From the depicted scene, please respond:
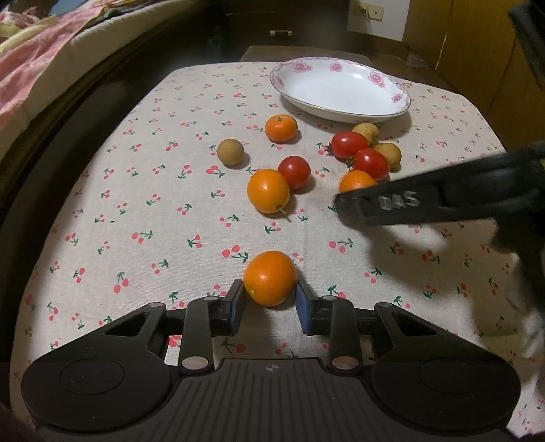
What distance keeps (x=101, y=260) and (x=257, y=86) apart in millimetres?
306

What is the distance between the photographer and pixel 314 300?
4.68 inches

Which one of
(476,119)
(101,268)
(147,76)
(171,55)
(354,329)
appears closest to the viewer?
(354,329)

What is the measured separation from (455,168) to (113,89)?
17.30 inches

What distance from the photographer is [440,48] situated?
74.7 centimetres

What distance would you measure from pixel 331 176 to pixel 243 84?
223 mm

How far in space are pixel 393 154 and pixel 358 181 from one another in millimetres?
72

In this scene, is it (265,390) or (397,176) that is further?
(397,176)

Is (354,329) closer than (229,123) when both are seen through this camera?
Yes

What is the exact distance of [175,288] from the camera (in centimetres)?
17.1

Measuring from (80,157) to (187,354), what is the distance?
0.31 metres

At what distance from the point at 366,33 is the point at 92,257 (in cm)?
162.9

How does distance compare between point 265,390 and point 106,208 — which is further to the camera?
point 106,208

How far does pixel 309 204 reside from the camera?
0.21 meters

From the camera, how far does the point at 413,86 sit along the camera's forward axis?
344 mm

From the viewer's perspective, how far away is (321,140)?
25.8cm

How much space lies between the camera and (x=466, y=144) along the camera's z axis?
0.885 ft

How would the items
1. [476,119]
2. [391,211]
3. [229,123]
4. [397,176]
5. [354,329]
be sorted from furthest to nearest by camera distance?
[476,119], [229,123], [397,176], [391,211], [354,329]

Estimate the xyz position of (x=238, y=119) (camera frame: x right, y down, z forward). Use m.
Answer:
(-0.040, -0.130, 0.280)

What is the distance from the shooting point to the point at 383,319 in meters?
0.08

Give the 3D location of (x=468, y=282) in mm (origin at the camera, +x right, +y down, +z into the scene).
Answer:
(171, 46, 169)

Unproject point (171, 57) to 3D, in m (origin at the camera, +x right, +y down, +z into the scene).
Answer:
(-0.252, -0.434, 0.495)

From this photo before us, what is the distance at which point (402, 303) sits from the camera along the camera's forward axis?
0.16m
